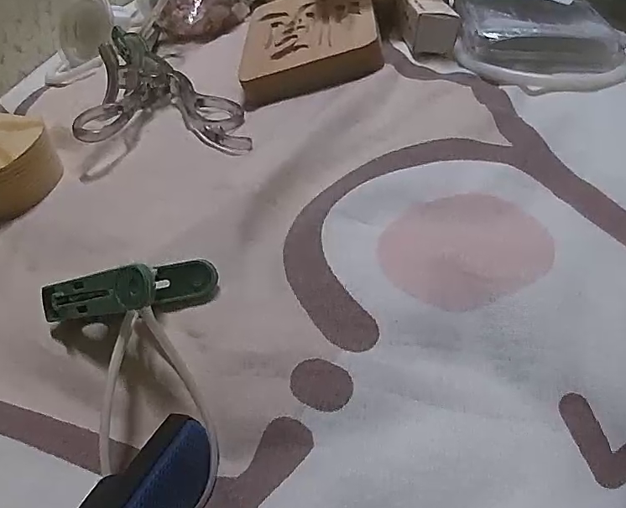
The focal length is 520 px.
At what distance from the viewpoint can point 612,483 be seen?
3.19 inches

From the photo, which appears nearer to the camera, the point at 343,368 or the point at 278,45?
the point at 343,368

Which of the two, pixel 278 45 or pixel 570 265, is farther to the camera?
pixel 278 45

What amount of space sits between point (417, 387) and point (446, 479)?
2.2cm

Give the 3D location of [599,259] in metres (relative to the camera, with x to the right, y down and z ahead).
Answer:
(0.074, 0.001, 0.121)

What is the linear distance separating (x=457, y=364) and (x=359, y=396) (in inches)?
0.90

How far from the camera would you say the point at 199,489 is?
0.097m

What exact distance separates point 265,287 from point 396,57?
129 mm

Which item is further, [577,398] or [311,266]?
[311,266]

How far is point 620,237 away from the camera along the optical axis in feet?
0.407

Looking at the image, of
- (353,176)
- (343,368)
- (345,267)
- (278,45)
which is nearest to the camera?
(343,368)

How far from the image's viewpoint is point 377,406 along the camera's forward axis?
105 millimetres

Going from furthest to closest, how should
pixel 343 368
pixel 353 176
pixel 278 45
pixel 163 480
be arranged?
pixel 278 45 > pixel 353 176 > pixel 343 368 > pixel 163 480

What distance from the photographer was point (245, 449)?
10.3cm

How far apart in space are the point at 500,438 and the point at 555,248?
2.25 inches

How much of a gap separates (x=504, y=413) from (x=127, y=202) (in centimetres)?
14.0

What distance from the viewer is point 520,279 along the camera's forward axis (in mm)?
121

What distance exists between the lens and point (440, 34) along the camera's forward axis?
0.202 meters

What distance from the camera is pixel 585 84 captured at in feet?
0.585

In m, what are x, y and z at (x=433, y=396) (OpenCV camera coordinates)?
(0.025, 0.030, 0.104)

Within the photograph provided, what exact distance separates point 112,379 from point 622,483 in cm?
11.9

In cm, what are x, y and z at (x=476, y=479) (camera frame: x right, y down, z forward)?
(3.0, 4.3, 8.9)

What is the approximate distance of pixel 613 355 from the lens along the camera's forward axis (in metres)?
0.101
